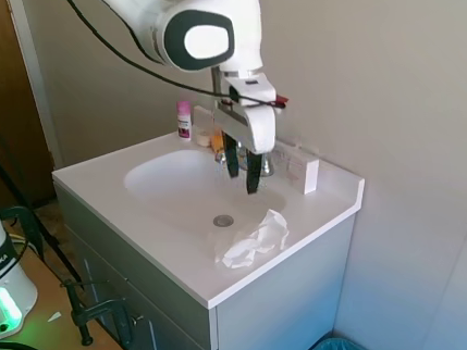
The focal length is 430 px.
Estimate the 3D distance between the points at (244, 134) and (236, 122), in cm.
3.4
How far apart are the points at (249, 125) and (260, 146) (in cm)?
3.9
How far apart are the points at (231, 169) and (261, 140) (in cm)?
17.2
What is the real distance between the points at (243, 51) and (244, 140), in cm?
14.3
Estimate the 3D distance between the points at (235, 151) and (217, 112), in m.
0.083
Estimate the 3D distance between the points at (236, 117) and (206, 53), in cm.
13.3
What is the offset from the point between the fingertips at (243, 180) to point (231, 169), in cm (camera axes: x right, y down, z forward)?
-2.5, -2.6, 2.3
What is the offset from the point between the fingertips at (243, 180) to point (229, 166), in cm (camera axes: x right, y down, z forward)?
-3.0, -3.0, 1.9
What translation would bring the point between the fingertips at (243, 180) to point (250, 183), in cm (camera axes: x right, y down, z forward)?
1.7, 0.9, -4.9
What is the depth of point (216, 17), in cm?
62.6
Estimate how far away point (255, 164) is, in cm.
76.9
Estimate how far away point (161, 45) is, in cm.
63.7
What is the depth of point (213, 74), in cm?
72.0
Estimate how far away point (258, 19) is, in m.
0.681
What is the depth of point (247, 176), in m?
0.783
